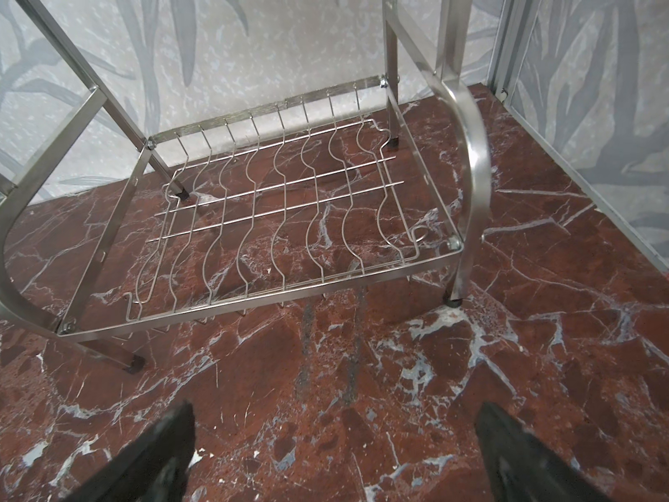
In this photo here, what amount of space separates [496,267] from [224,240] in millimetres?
304

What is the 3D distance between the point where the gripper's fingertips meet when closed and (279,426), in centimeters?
16.1

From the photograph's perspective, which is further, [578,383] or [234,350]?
[234,350]

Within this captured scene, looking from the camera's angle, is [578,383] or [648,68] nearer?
[578,383]

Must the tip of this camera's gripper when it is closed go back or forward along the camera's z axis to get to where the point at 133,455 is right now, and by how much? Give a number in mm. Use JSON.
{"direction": "back", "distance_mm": 25}

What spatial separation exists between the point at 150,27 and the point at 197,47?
5.6 cm

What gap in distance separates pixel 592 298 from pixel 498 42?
37.7cm

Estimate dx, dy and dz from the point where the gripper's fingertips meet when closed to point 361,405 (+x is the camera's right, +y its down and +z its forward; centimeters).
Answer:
(2.1, 6.4, 12.9)

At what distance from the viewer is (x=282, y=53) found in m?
0.409

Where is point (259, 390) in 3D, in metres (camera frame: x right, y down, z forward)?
(-0.066, 0.113, 0.245)

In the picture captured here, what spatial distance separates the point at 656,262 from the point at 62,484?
535mm

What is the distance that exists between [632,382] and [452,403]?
0.126 meters

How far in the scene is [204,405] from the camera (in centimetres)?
24.6

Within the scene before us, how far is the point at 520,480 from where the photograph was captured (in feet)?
0.242

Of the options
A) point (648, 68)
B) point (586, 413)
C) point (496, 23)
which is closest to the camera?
point (586, 413)

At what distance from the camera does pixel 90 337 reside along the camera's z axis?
209 mm

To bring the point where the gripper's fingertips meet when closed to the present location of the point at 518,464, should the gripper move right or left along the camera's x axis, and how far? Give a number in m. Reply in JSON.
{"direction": "right", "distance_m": 0.049}

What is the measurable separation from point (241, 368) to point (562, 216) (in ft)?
1.128

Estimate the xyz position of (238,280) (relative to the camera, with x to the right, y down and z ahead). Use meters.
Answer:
(-0.107, 0.031, 0.314)

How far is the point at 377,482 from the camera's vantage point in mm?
196

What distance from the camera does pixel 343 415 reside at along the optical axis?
22.3 centimetres

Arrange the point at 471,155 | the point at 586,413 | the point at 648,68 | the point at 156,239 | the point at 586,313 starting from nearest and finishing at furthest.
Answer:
the point at 471,155
the point at 586,413
the point at 586,313
the point at 648,68
the point at 156,239

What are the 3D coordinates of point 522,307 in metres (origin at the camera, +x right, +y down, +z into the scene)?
(0.162, 0.045, 0.244)

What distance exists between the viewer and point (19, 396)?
283 mm

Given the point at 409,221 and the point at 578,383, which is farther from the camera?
the point at 409,221

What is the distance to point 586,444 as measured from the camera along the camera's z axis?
188 millimetres

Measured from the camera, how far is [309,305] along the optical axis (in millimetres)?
281
